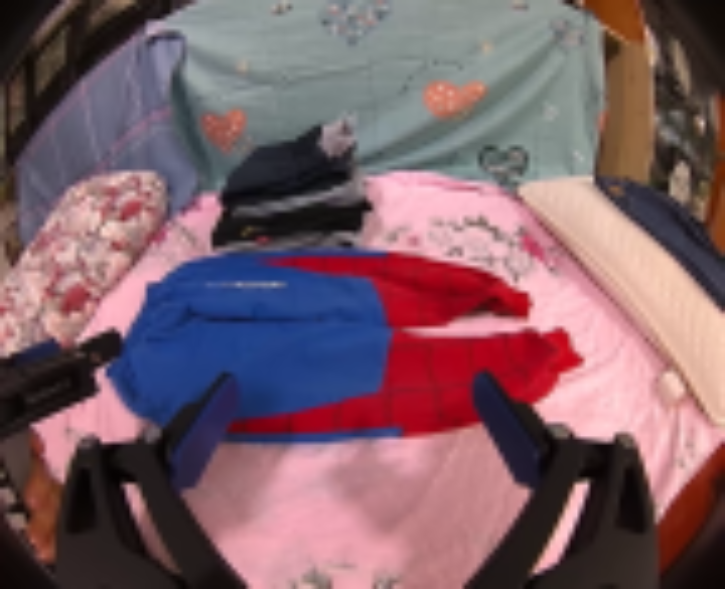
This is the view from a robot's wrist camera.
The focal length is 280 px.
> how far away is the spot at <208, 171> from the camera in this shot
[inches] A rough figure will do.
27
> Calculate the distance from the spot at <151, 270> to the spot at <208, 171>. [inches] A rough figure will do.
15
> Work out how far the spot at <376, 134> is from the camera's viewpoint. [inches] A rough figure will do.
23
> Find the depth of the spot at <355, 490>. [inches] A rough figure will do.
8
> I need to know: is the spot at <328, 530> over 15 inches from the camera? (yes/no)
No
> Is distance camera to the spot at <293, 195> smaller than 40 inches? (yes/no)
Yes
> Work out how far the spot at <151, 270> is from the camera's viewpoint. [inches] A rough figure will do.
20
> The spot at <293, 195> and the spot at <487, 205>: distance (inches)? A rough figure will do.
17
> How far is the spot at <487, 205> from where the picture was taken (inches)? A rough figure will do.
22
